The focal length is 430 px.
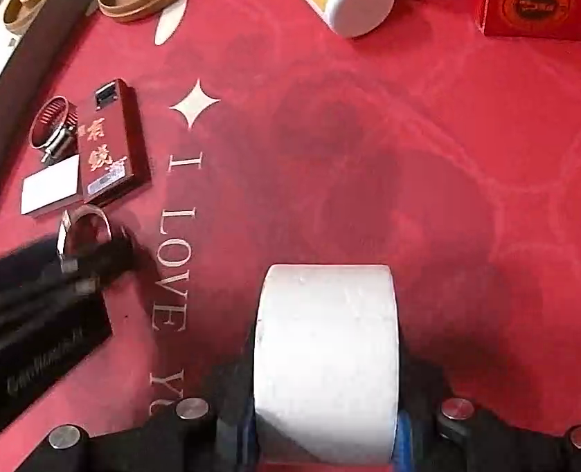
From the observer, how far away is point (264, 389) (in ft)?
0.266

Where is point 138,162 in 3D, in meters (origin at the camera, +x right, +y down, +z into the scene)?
(-0.075, -0.035, 0.199)

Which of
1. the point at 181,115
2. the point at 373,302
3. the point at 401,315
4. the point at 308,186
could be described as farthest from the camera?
the point at 181,115

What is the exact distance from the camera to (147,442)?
0.066m

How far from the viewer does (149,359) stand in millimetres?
179

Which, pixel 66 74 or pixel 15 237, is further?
pixel 66 74

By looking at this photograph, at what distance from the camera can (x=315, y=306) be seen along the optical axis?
87 millimetres

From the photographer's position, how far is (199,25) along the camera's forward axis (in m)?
0.218

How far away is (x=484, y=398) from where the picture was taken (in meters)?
0.136

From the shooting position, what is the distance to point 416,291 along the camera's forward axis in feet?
0.500

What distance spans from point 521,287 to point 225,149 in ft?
0.456

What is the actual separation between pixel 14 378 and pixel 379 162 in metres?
0.149

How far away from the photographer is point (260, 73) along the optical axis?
0.644ft

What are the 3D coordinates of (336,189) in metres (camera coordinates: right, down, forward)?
(0.019, -0.019, 0.171)

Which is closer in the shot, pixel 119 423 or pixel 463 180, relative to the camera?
pixel 463 180

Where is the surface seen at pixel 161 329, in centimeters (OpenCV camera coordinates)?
(-5.7, 4.1, 18.0)

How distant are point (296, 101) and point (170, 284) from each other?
9.9cm

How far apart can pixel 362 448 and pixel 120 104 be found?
0.199m

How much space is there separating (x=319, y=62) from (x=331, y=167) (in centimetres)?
5.5

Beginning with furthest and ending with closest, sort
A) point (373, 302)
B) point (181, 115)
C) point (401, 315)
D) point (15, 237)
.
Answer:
point (15, 237)
point (181, 115)
point (401, 315)
point (373, 302)

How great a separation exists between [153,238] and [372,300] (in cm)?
13.3

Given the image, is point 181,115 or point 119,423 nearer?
point 119,423

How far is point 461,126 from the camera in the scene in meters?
0.161
